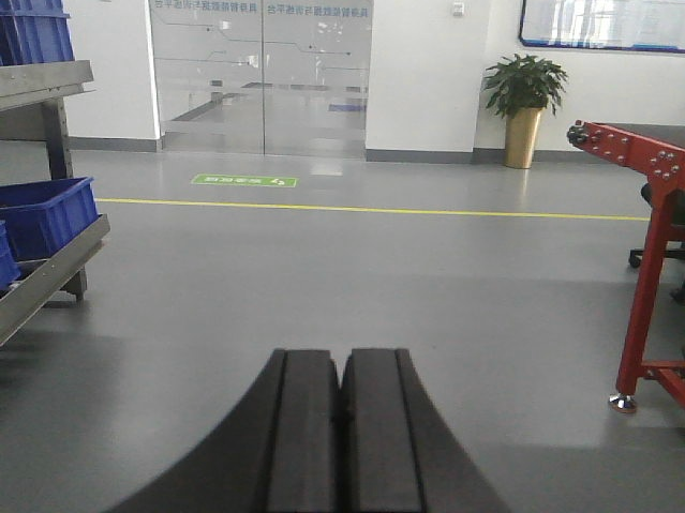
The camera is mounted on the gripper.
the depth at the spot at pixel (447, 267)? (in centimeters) Approx. 251 cm.
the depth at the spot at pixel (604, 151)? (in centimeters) Approx. 170 cm.
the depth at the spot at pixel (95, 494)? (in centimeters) Approx. 125 cm.
